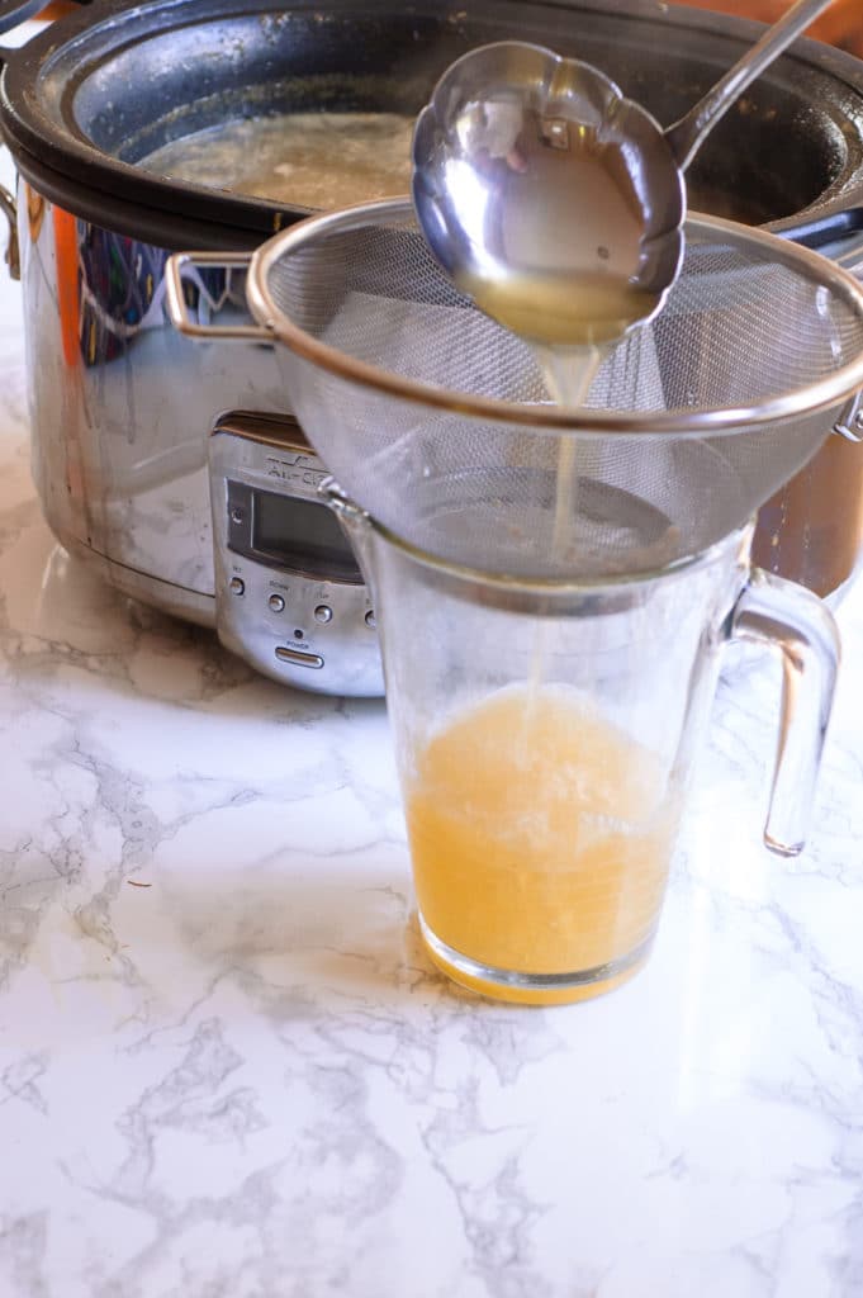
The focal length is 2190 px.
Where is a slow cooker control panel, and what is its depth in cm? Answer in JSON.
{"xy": [285, 562], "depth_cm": 93.8}
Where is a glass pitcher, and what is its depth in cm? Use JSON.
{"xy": [572, 748], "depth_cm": 80.0}
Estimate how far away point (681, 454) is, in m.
0.764
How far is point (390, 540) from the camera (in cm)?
77.8
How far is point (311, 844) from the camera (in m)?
0.919
